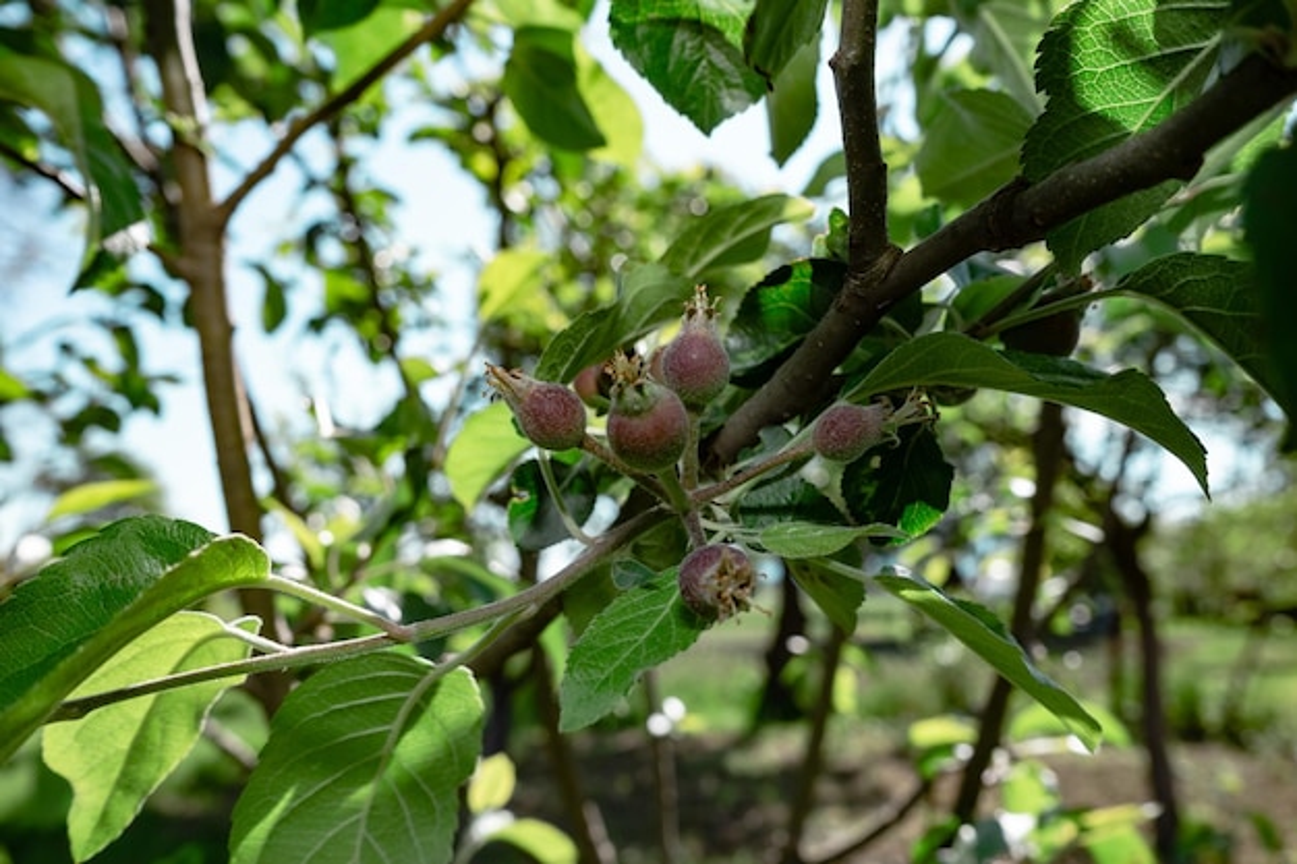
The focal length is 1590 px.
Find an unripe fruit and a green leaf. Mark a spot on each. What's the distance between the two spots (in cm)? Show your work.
Unripe fruit: pixel (697, 355), depth ~ 33.4 cm
Green leaf: pixel (1043, 384), depth ~ 31.3 cm
Difference in the image plane ~ 6.8 cm
Depth difference = 33.4 - 31.3 = 2.1 cm
Straight-line distance = sqrt(difference in the image plane**2 + depth difference**2) = sqrt(6.8**2 + 2.1**2) = 7.1 cm
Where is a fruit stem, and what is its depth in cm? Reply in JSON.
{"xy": [753, 473], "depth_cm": 32.8}
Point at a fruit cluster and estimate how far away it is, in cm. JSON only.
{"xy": [674, 440], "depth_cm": 31.5}
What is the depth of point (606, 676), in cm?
30.0
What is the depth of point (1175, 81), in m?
0.302
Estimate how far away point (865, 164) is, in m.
0.303
